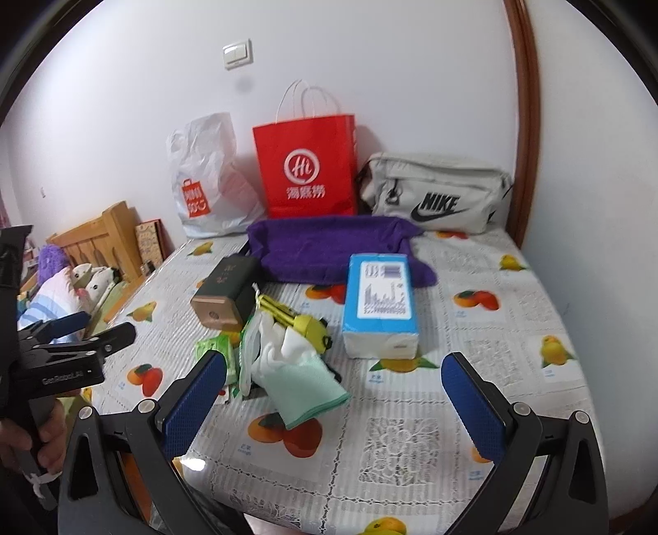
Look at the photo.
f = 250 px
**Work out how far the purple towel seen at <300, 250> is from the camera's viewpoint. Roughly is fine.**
around 54 cm

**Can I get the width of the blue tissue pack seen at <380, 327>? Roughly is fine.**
around 9 cm

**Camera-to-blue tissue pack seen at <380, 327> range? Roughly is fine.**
around 28 cm

